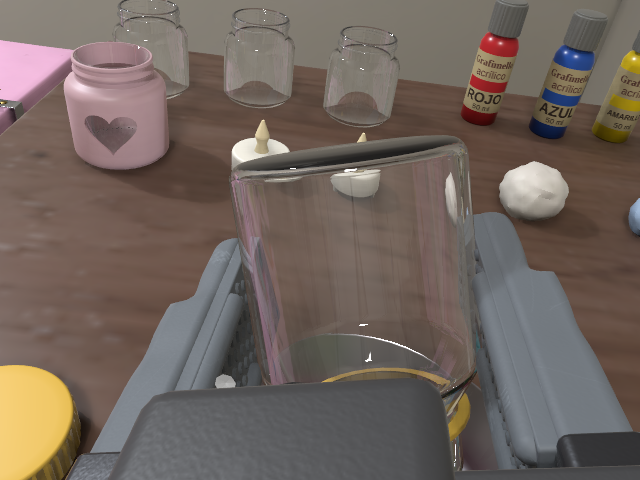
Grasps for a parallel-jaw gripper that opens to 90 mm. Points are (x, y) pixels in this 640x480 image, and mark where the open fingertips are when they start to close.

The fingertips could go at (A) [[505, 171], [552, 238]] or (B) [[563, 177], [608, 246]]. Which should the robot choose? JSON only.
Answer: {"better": "A", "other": "misses"}

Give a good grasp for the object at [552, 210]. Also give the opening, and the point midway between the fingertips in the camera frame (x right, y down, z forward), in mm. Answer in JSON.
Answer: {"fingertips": [[468, 174], [597, 227]], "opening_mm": 84, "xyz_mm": [132, -25, 349]}

